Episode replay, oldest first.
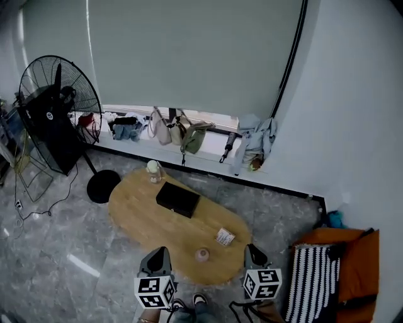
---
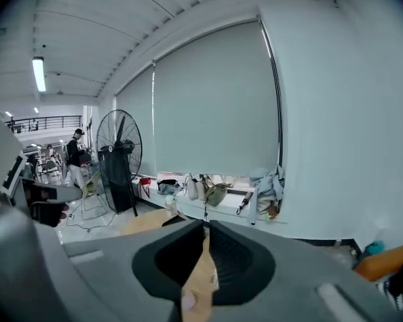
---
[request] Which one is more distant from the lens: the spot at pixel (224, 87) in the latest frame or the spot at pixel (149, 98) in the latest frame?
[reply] the spot at pixel (149, 98) in the latest frame
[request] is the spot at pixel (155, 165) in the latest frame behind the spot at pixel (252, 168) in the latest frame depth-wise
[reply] yes
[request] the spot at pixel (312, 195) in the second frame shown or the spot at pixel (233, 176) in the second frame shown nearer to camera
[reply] the spot at pixel (312, 195) in the second frame shown
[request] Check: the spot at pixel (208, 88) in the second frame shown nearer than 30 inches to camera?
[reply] no
